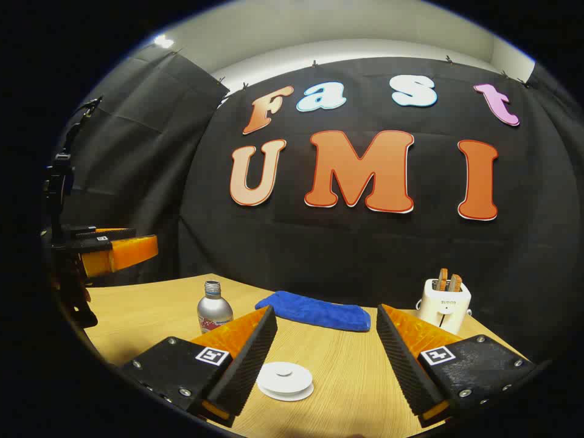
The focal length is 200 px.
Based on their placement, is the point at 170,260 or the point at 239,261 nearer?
the point at 239,261

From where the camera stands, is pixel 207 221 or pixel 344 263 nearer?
pixel 344 263

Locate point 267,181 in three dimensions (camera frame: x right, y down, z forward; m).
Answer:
(-0.100, -0.166, 0.748)

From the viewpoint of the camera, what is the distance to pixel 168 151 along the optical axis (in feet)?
2.845

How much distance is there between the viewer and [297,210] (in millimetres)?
669

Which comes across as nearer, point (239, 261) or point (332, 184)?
point (332, 184)

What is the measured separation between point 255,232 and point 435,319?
0.683m

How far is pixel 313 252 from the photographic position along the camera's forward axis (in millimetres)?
628

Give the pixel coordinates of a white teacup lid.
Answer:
(285,379)

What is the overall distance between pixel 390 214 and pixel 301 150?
0.415 m

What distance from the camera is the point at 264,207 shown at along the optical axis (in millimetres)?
745

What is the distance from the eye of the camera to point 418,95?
17.73 inches

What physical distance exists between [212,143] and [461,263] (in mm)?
1346

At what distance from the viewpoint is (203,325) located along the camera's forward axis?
244mm

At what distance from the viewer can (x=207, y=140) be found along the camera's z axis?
3.446ft

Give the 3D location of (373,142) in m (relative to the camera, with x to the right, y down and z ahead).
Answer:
(0.252, -0.285, 0.535)

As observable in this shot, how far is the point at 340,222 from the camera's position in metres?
0.586

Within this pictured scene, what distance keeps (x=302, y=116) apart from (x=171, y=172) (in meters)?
0.769
